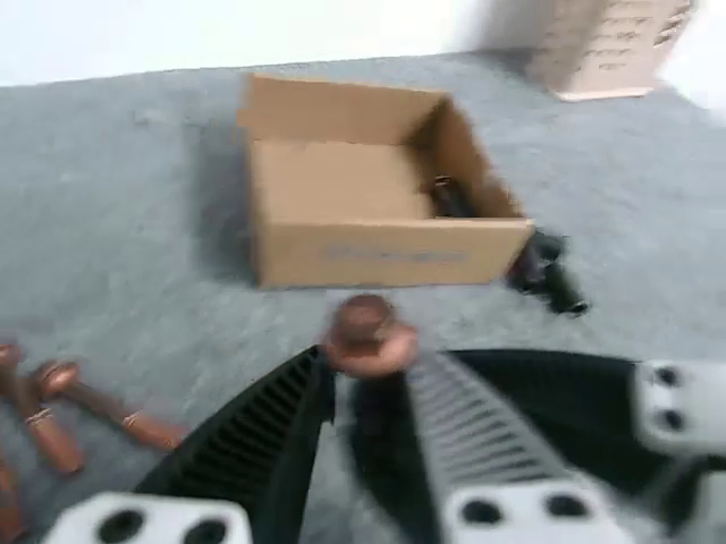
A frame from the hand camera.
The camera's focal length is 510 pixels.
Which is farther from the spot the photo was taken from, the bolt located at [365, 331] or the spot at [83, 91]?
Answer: the spot at [83, 91]
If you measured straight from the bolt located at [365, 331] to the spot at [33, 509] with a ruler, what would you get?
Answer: about 18.0 cm
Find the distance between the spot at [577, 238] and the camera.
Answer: about 38.0 cm
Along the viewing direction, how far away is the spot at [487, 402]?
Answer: about 10.0 cm
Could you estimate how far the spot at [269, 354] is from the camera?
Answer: about 26.8 cm
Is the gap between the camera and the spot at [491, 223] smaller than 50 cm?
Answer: yes
